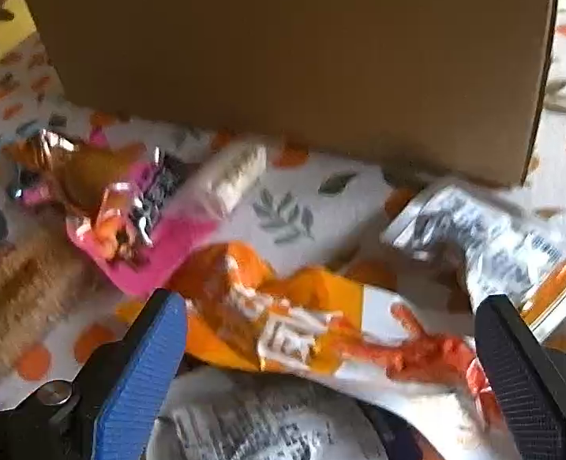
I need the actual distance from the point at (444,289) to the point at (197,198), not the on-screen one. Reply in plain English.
Close to 11.3 centimeters.
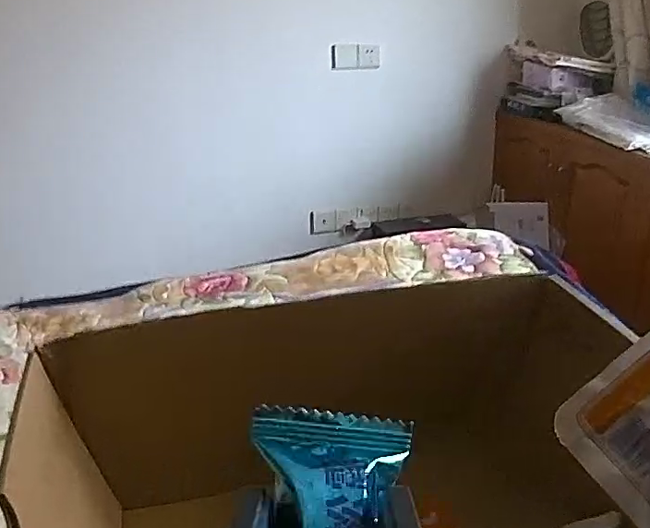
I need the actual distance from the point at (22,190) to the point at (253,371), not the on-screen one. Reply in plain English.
Close to 168.1 centimeters.
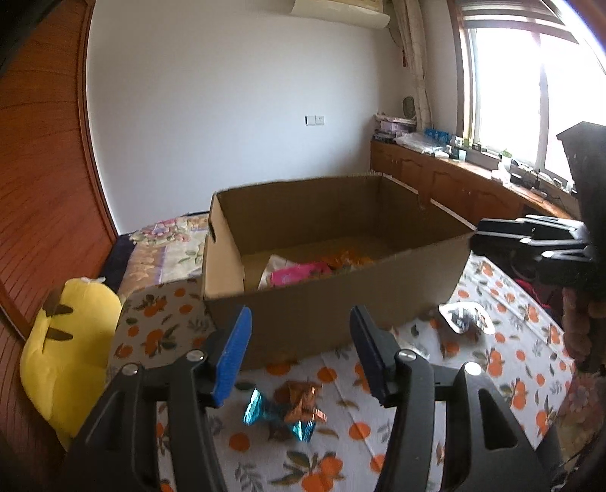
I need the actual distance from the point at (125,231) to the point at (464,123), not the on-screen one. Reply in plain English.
Close to 307.6 centimeters.
